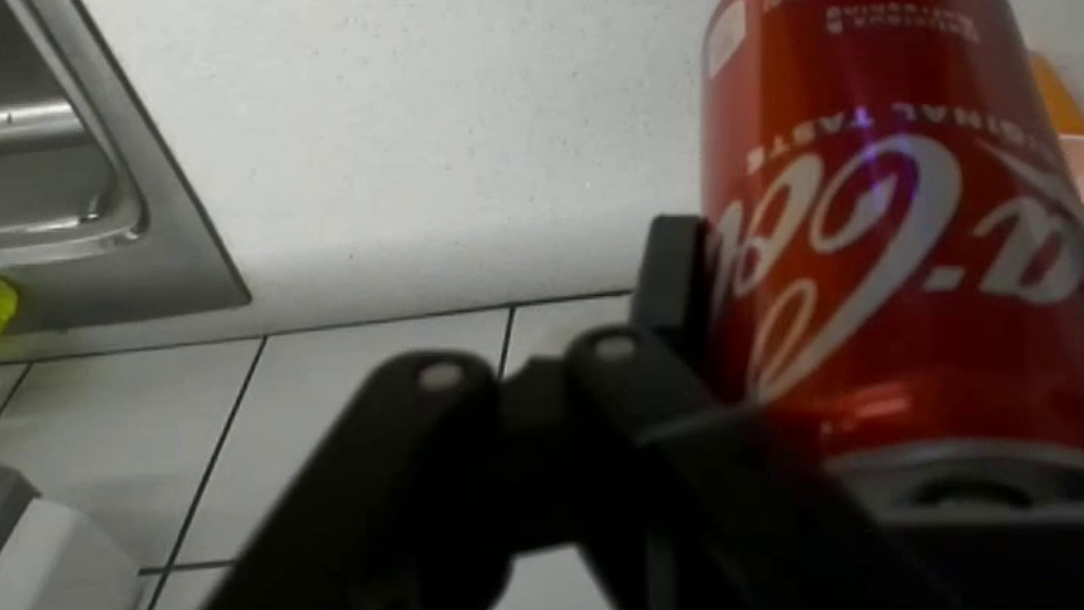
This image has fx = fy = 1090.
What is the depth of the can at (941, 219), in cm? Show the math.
True span ≈ 5.1 cm
Endpoints: (709, 270), (1077, 190)
Apparent span = √((1077 - 709)² + (270 - 190)²) = 377 px
Depth = focal length × true span / apparent span = 1090 × 5.1 / 377 = 14.7 cm
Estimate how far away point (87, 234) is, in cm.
79.9
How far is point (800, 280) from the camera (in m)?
0.134
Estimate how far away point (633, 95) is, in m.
0.715
